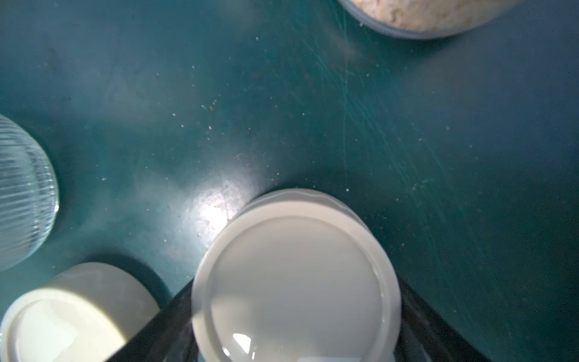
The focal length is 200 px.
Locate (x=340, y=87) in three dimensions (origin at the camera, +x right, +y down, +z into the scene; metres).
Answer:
(0.022, -0.033, 0.088)

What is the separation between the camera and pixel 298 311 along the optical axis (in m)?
0.072

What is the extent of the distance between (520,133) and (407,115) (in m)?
0.044

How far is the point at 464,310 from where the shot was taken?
0.093 m

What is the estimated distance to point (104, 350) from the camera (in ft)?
0.313

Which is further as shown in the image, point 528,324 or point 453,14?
point 528,324

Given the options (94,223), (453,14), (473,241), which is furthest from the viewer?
(94,223)

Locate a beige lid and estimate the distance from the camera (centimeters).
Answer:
[296, 279], 7.2 centimeters

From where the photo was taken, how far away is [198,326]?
0.235 ft

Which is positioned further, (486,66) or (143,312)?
(143,312)

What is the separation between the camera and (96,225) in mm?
113

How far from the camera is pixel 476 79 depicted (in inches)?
3.20

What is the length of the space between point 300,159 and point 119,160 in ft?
0.310

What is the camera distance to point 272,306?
0.072 meters

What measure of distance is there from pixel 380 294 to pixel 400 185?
43 mm

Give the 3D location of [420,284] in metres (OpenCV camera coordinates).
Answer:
(0.061, 0.050, 0.094)

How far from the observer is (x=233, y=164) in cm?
9.8

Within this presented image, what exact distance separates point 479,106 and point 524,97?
0.016 meters
